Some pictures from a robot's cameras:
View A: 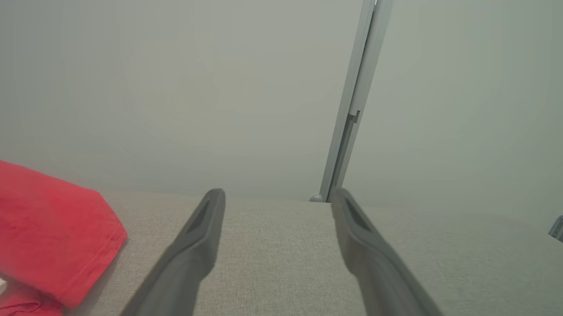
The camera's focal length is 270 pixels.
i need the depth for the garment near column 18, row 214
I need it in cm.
approx. 21.0 centimeters

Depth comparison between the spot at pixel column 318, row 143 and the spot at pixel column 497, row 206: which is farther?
the spot at pixel column 497, row 206

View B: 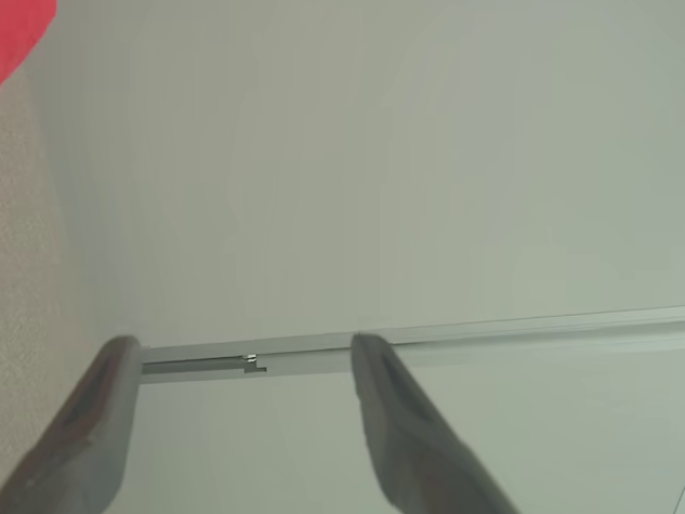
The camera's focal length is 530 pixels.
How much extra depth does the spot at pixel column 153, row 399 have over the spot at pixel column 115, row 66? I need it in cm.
approx. 19.4 centimeters

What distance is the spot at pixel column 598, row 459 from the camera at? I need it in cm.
approx. 93.4 centimeters

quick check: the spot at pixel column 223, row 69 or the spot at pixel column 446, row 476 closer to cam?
the spot at pixel column 446, row 476

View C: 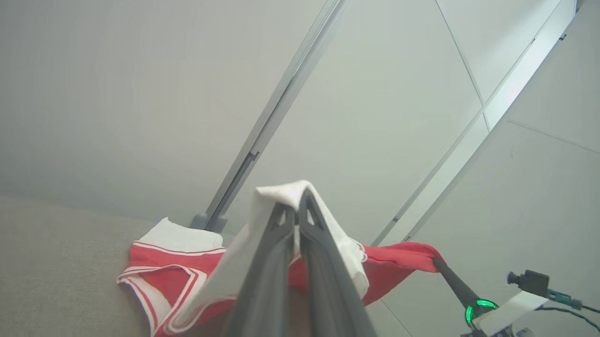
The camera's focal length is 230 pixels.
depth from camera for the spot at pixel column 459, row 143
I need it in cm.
approx. 112.8 centimeters

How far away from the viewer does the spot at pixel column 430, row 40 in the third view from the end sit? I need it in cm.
approx. 67.1 centimeters

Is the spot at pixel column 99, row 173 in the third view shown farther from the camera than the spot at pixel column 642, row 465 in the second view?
no

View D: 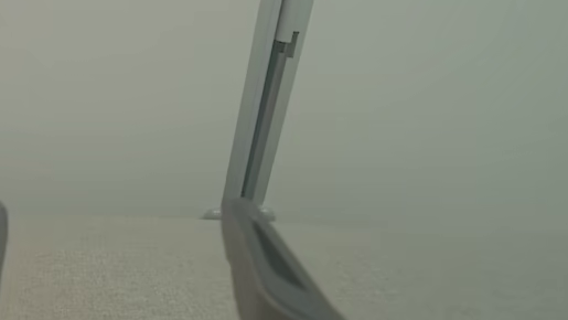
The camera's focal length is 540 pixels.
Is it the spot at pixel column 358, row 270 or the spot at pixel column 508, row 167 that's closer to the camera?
the spot at pixel column 358, row 270

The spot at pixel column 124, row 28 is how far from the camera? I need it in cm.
approx. 63.9 centimeters

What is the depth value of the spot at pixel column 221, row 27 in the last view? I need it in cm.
approx. 69.0 centimeters

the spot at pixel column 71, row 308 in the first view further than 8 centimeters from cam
yes

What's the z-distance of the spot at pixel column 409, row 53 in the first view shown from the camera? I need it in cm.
approx. 67.8 centimeters

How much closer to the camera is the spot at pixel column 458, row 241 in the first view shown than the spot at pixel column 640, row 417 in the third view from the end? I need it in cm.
50.4 centimeters

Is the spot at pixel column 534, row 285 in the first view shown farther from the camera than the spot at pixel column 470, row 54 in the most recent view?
no

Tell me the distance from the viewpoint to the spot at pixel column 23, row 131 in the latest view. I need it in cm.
approx. 63.2 centimeters

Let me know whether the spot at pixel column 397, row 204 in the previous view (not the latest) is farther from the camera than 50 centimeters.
yes

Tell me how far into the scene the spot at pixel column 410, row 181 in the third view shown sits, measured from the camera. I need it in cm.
approx. 118.6 centimeters

